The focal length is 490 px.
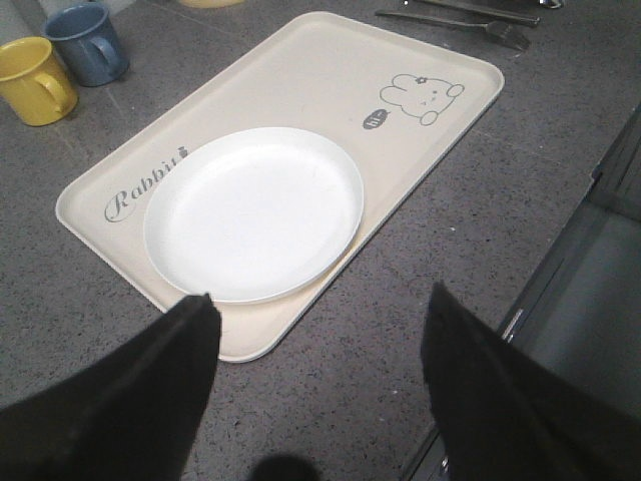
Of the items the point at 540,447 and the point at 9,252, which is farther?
the point at 9,252

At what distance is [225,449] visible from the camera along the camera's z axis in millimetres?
309

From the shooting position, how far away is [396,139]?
0.454m

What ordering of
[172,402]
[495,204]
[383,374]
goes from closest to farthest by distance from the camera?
[172,402], [383,374], [495,204]

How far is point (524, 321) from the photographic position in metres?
0.359

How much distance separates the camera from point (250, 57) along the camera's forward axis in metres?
0.560

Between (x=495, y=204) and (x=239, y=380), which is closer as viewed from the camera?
(x=239, y=380)

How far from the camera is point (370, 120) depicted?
47.5cm

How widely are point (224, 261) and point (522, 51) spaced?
369 mm

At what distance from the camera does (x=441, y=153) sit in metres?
0.428

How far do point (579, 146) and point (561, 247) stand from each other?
3.80 inches

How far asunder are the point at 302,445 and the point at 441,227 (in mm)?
189

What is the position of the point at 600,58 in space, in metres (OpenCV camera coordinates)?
(0.273, -0.156, 0.485)

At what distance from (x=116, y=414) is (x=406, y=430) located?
0.262 metres

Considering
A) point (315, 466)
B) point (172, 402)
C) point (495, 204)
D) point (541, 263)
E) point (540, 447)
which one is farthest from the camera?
point (495, 204)

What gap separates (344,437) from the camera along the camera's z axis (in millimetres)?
304

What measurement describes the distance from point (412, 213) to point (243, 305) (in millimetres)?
152

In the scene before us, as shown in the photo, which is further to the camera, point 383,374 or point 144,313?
point 144,313

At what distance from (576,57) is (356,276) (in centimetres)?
32.7

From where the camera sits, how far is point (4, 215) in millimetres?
468

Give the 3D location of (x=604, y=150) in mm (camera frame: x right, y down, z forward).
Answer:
(236, -56, 413)

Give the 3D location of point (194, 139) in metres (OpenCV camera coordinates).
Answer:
(-0.127, -0.079, 0.495)

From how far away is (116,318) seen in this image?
380 millimetres
